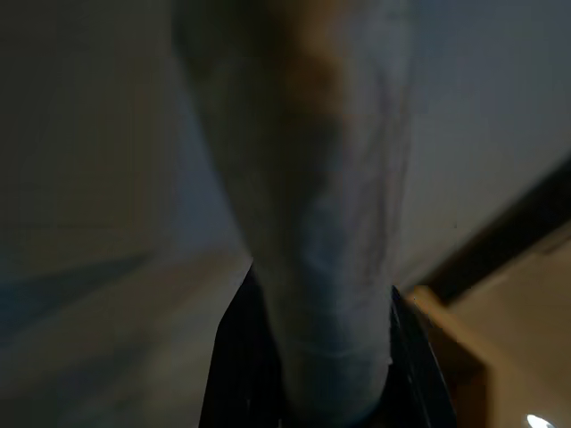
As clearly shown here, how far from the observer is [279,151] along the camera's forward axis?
76 mm

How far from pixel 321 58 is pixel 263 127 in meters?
0.018

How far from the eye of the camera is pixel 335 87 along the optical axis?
72 mm

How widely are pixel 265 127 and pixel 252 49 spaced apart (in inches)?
0.64

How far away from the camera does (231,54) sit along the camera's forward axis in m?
0.079

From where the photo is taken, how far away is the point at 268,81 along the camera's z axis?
74 mm

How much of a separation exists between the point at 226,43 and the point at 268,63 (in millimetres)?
11

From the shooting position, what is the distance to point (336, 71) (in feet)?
0.242

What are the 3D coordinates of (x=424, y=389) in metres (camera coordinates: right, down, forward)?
(0.024, 0.031, 0.063)

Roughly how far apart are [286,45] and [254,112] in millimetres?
16

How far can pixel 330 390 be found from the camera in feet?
0.205

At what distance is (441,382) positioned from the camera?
0.065 metres

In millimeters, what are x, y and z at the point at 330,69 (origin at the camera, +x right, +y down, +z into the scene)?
(8, -28, 73)

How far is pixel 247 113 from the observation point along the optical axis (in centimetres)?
8.3

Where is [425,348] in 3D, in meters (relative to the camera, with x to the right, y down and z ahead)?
(0.026, 0.026, 0.070)

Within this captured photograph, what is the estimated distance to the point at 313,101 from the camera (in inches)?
2.72
